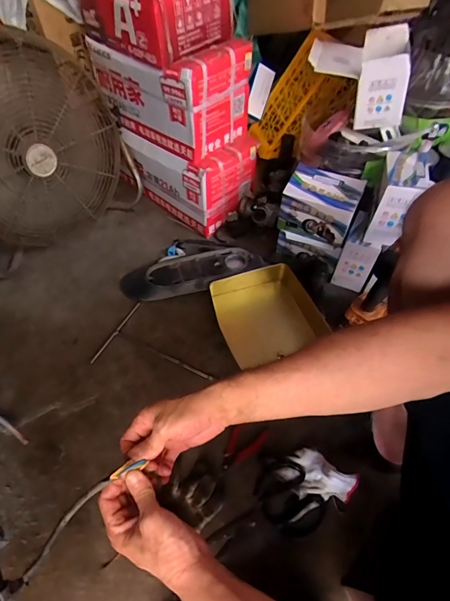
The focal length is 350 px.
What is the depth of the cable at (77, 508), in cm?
39.2
